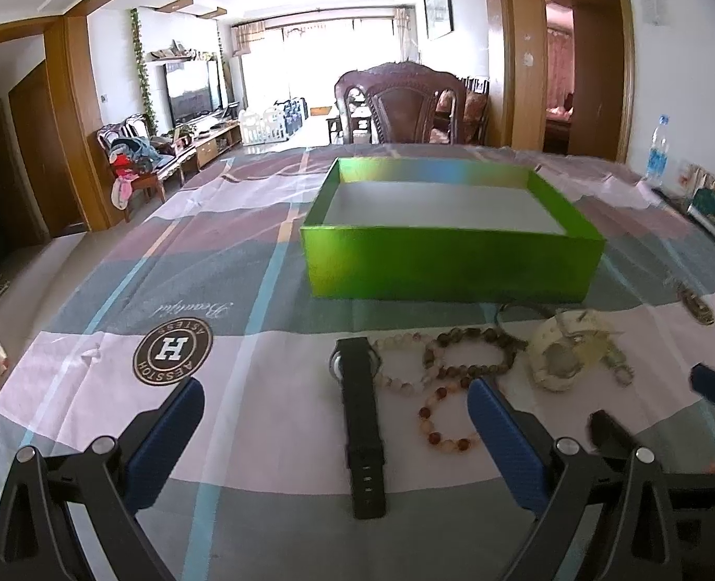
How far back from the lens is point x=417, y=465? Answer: Approx. 16.8 cm.
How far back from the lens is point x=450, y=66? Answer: Approx. 299.8 cm.
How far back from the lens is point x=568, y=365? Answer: Approx. 19.4 cm.
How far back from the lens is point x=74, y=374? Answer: Approx. 21.1 cm.
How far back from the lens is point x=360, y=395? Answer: Approx. 17.4 cm.
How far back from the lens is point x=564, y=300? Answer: Approx. 26.8 cm.
